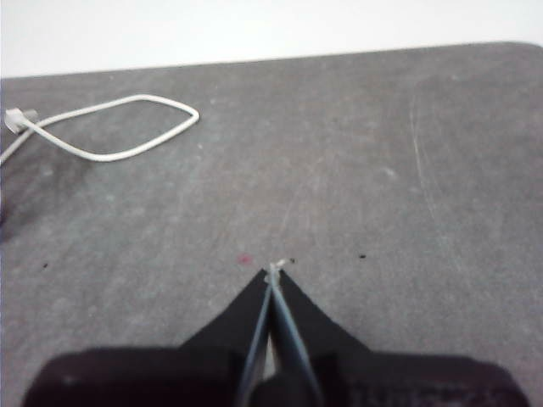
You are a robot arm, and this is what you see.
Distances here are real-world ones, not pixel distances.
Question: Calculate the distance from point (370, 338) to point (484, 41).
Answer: 66.6 cm.

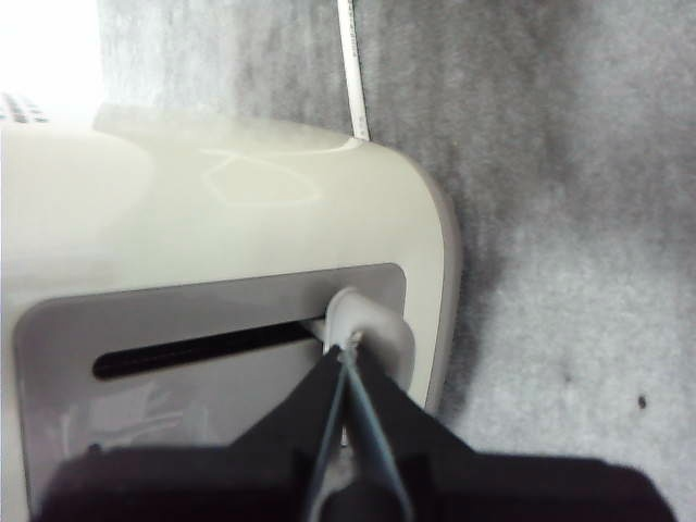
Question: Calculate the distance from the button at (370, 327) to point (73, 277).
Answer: 7.1 cm.

